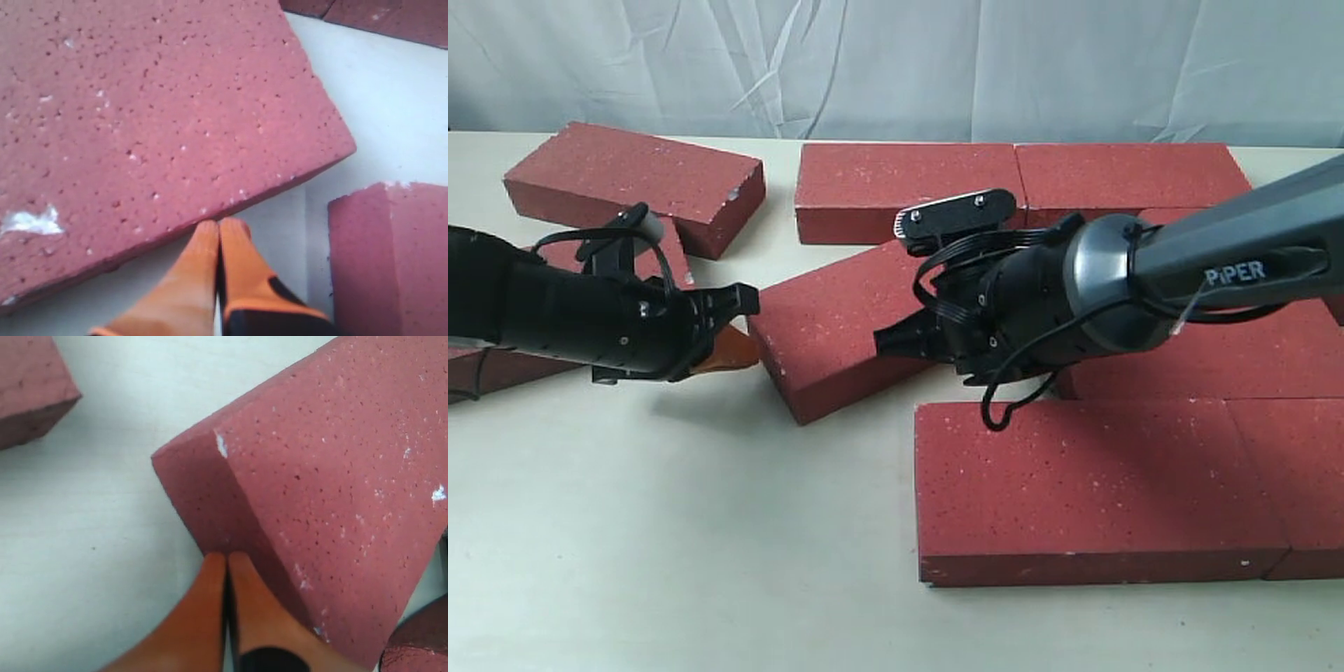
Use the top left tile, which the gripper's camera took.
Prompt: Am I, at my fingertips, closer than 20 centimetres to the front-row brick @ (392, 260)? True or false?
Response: True

